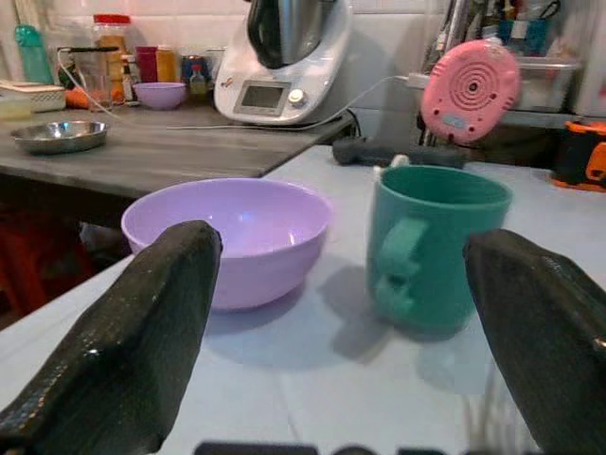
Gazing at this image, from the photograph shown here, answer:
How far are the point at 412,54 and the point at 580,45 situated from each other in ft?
1.373

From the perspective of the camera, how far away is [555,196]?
508 mm

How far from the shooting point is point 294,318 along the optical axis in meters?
0.260

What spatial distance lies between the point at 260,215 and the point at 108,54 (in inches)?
37.29

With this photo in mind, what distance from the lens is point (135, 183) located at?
512 mm

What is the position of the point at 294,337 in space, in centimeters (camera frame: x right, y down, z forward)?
(-0.5, 7.4, 24.3)

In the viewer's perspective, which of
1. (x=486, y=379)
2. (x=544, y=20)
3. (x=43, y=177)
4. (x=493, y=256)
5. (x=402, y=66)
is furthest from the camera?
(x=402, y=66)

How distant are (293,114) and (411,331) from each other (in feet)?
2.075

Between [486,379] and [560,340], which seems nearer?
[560,340]

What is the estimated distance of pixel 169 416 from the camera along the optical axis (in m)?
0.073

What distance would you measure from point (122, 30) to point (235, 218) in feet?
3.766

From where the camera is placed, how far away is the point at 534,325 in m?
0.072

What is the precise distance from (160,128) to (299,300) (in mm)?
691

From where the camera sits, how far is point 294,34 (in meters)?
0.841

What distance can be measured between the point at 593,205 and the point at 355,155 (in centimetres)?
32.5

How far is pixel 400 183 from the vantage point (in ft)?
0.873

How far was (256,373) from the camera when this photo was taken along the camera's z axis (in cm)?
21.7

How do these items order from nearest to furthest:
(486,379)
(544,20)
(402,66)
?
(486,379), (544,20), (402,66)

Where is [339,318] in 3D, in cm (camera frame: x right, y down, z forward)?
(2.6, 6.6, 26.1)

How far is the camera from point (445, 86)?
0.604 meters

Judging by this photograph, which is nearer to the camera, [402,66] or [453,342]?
[453,342]

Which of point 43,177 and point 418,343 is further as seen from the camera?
point 43,177

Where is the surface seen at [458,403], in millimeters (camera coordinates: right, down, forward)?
(82, 95, 200)
